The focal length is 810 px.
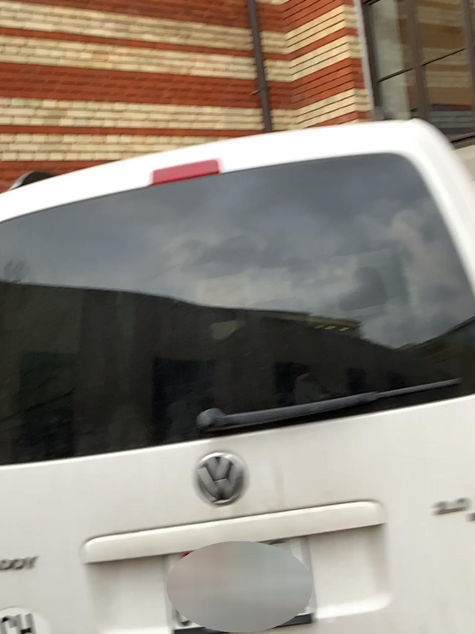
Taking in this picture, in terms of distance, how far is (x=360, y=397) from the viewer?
172 centimetres

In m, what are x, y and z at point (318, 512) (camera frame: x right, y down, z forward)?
(0.17, 0.40, 1.71)

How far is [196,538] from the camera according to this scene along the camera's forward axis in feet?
5.78

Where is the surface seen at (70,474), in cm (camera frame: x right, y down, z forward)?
(-36, 34, 182)

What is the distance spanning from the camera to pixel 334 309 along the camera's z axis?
5.80 ft

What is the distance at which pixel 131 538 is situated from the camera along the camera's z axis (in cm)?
177

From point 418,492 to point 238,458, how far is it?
38cm

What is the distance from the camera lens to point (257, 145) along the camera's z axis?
1898 mm

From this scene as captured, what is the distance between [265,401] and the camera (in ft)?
5.71

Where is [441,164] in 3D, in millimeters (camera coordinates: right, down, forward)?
(472, -353, 1844)

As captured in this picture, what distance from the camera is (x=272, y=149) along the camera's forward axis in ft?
6.18

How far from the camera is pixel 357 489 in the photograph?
1.71 m

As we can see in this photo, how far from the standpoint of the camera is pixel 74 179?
1976 mm
